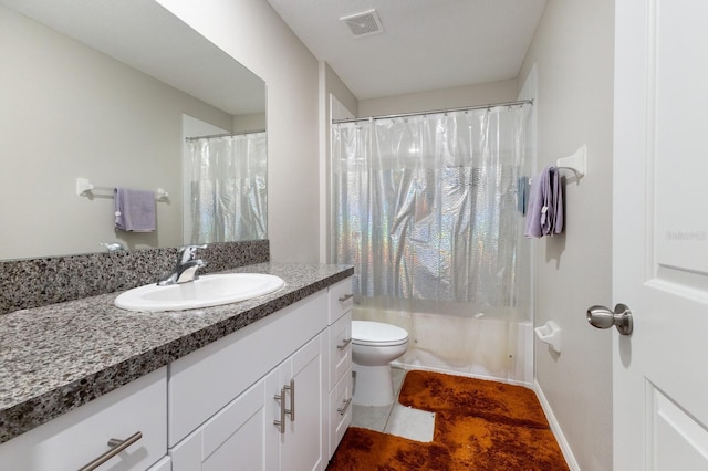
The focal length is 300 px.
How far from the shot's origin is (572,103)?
1.32m

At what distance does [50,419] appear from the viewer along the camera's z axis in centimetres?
39

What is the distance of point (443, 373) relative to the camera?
2.20 meters

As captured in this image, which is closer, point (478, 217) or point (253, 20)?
point (253, 20)

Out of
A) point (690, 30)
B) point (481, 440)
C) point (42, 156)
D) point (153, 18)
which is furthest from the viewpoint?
point (481, 440)

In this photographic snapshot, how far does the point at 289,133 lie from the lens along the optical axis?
190cm

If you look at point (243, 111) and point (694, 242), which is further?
point (243, 111)

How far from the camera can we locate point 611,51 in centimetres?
98

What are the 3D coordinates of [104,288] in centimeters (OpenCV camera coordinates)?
(-78, 17, 94)

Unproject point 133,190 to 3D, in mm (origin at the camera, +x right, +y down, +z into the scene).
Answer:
(-770, -156, 1039)

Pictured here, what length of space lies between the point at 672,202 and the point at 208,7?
5.61 feet

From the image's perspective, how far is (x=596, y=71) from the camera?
1.09 meters

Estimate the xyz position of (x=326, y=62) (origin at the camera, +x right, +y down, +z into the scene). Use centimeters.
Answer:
(-21, -133, 228)

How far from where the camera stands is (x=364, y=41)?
78.7 inches

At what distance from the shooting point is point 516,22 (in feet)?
5.92

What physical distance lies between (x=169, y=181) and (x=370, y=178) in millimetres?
1371

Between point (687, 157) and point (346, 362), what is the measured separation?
1.35m

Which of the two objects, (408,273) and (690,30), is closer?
(690,30)

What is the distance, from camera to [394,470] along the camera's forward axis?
4.33ft

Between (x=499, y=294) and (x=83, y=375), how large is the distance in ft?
6.93

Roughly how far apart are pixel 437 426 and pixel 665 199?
1.57 metres

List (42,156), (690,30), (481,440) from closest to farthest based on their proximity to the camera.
(690,30), (42,156), (481,440)

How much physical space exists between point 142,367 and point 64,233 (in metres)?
0.64
